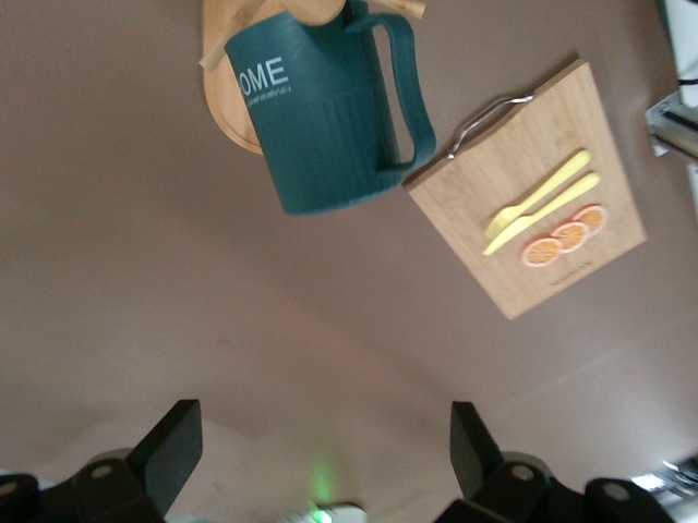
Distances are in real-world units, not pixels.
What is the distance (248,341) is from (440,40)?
0.485m

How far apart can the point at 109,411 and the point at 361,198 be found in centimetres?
69.3

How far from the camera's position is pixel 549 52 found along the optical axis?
458 mm

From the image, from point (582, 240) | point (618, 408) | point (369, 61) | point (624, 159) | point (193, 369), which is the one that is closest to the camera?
point (369, 61)

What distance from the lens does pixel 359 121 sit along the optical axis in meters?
0.207

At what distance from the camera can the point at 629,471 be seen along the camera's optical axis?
1.273 m

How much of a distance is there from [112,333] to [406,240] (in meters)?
0.438

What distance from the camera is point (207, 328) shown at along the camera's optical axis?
62.5 centimetres

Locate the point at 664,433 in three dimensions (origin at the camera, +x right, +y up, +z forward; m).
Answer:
(0.849, -0.454, 1.139)

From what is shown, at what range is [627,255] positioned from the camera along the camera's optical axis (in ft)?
2.227

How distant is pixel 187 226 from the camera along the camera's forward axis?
1.691 feet

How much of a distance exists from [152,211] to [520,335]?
631 millimetres

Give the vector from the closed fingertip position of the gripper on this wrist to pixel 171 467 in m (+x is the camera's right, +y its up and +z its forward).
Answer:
(-0.044, 0.001, -0.037)

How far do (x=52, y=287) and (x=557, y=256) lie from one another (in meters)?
0.697

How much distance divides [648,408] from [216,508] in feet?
3.499

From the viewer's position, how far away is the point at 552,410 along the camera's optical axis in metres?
0.955

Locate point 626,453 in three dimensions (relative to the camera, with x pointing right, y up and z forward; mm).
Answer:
(776, -532, 1186)

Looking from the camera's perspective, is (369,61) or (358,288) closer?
(369,61)

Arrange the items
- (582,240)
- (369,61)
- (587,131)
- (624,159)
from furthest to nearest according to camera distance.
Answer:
(582,240) > (624,159) > (587,131) > (369,61)

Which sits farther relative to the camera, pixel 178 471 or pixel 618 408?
pixel 618 408

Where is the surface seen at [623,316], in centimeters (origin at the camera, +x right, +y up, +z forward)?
(50.3, -9.3, 78.0)

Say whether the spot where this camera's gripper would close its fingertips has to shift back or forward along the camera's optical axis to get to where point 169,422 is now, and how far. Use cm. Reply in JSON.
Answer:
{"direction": "back", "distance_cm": 3.2}

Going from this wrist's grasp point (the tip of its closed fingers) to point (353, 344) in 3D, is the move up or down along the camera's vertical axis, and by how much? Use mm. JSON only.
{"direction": "down", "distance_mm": 68}

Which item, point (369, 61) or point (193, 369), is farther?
point (193, 369)

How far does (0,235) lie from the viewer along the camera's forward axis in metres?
0.482

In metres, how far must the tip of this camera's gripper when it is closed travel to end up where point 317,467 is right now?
0.864

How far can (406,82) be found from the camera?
19.8cm
